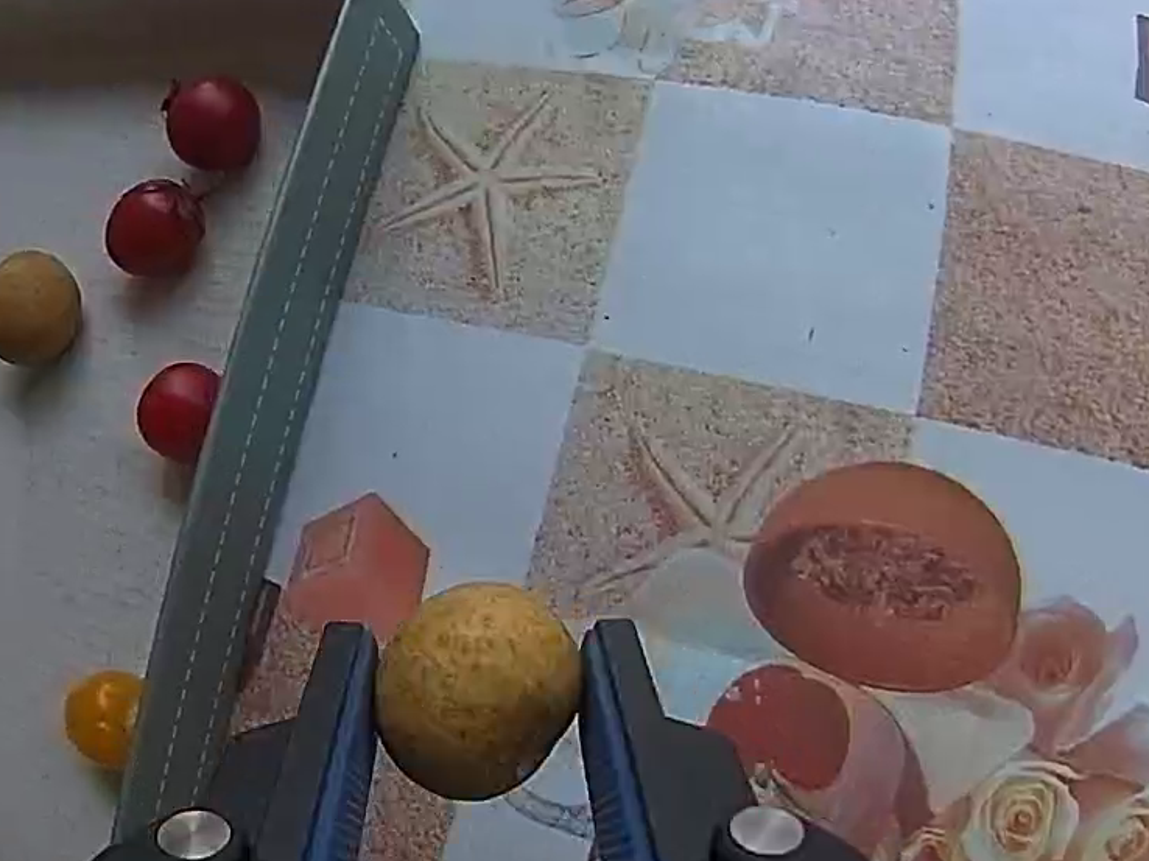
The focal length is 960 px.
1. Across, is the round tan fruit at 475,681 bigger than 0.4 in? (Y/N)
Y
2. How long would a straight line from the tray at 33,541 to the round tan fruit at 475,681 be? Give it in inches.
approximately 6.3 in
3. What depth would a depth sensor at the camera report for the tray at 33,541? Give it in inches.
approximately 8.6 in
4. For this image, determine the depth of the round tan fruit at 475,681. Give it in inches.
approximately 4.0 in
